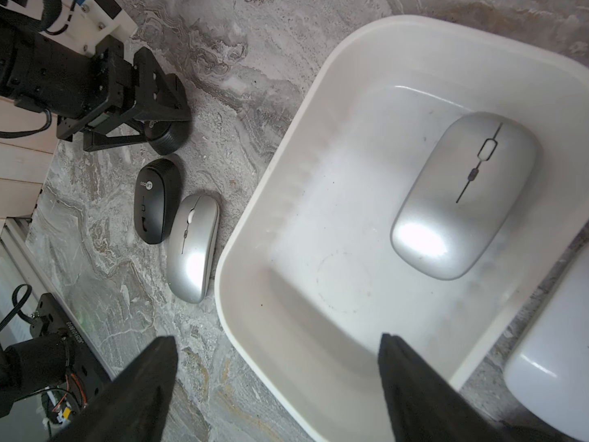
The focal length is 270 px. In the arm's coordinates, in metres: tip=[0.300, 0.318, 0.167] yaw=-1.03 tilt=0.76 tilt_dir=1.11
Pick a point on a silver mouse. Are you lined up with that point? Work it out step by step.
Silver mouse: at (472, 178)
Spot straight below the gripper: (362, 286)
Offset right in the picture ≈ 0.079 m
Offset up in the picture ≈ 0.074 m
Picture right, in the arm's axes = (cos(yaw), sin(yaw)) = (cos(-1.03), sin(-1.03)) = (0.515, -0.857)
Picture up, in the arm's axes = (-sin(yaw), cos(yaw)) = (0.857, 0.515)
Move = offset right · picture right + offset up · picture up = 0.079 · (0.515, -0.857) + 0.074 · (0.857, 0.515) = (0.104, -0.030) m
Goal = tip + move = (0.300, 0.318) + (0.104, -0.030) = (0.404, 0.288) m
Distance to move = √(0.104² + (-0.030)²) = 0.108 m
Lined up (within 0.02 m)? 0.108 ≥ 0.02, so no
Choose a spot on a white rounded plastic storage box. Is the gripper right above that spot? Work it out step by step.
White rounded plastic storage box: at (315, 286)
Spot straight below the gripper: (362, 286)
Offset right in the picture ≈ -0.041 m
Offset up in the picture ≈ -0.004 m
Picture right, in the arm's axes = (cos(yaw), sin(yaw)) = (cos(-1.03), sin(-1.03)) = (0.515, -0.857)
Picture up, in the arm's axes = (-sin(yaw), cos(yaw)) = (0.857, 0.515)
Move = offset right · picture right + offset up · picture up = -0.041 · (0.515, -0.857) + (-0.004) · (0.857, 0.515) = (-0.025, 0.033) m
Goal = tip + move = (0.300, 0.318) + (-0.025, 0.033) = (0.275, 0.351) m
Distance to move = √((-0.025)² + 0.033²) = 0.041 m
Lined up (within 0.02 m)? 0.041 ≥ 0.02, so no
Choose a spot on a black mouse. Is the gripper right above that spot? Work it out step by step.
Black mouse: at (158, 183)
Spot straight below the gripper: (362, 286)
Offset right in the picture ≈ -0.218 m
Offset up in the picture ≈ 0.093 m
Picture right, in the arm's axes = (cos(yaw), sin(yaw)) = (cos(-1.03), sin(-1.03)) = (0.515, -0.857)
Picture up, in the arm's axes = (-sin(yaw), cos(yaw)) = (0.857, 0.515)
Move = offset right · picture right + offset up · picture up = -0.218 · (0.515, -0.857) + 0.093 · (0.857, 0.515) = (-0.033, 0.235) m
Goal = tip + move = (0.300, 0.318) + (-0.033, 0.235) = (0.267, 0.553) m
Distance to move = √((-0.033)² + 0.235²) = 0.237 m
Lined up (within 0.02 m)? 0.237 ≥ 0.02, so no
